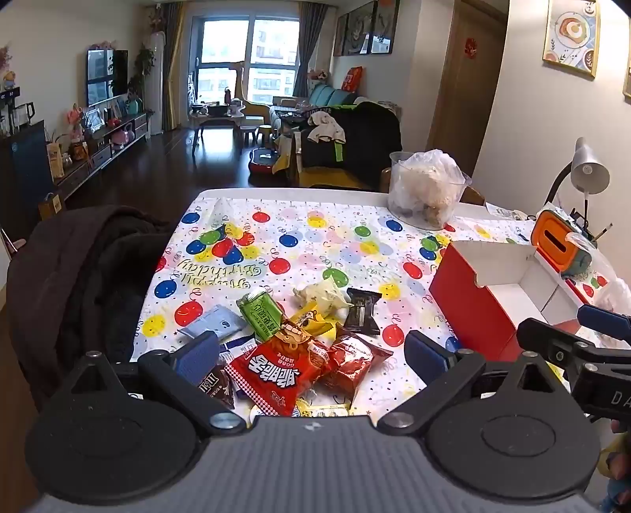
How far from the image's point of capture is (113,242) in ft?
1.56

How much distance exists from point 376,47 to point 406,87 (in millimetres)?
843

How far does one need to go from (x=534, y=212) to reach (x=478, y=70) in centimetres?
186.6

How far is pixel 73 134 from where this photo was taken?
6.675 feet

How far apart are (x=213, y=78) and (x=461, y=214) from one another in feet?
15.85

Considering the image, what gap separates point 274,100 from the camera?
14.060 feet

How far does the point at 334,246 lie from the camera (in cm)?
61.5

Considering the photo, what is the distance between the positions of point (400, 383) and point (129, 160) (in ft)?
12.25

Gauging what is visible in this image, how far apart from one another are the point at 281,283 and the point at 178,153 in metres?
3.40

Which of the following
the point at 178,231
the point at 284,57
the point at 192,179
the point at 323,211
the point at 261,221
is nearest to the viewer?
the point at 178,231

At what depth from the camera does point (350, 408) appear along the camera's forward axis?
0.32 m

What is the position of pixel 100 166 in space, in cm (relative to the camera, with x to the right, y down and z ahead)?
(-222.1, -101.1, 239.2)

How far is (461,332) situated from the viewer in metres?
0.43

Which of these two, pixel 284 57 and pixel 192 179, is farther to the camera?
pixel 284 57

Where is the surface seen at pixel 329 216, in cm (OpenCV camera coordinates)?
(4.2, -11.6, 71.8)

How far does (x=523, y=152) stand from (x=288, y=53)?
14.496ft

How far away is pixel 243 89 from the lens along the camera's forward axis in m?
4.17

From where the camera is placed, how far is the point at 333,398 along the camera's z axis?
341 millimetres

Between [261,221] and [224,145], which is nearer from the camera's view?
[261,221]

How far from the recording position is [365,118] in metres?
2.03

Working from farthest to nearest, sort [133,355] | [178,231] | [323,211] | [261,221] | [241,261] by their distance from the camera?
1. [323,211]
2. [261,221]
3. [178,231]
4. [241,261]
5. [133,355]

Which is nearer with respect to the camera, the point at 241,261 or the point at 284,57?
the point at 241,261

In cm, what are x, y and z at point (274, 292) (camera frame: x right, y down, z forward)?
(-6.3, 4.7, 48.2)
